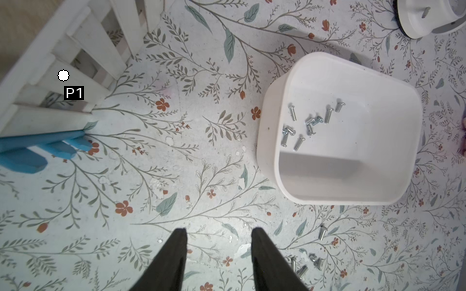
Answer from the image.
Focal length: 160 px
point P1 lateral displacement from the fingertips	0.098 m to the left
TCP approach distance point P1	0.046 m
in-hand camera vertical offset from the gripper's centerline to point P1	0.078 m up
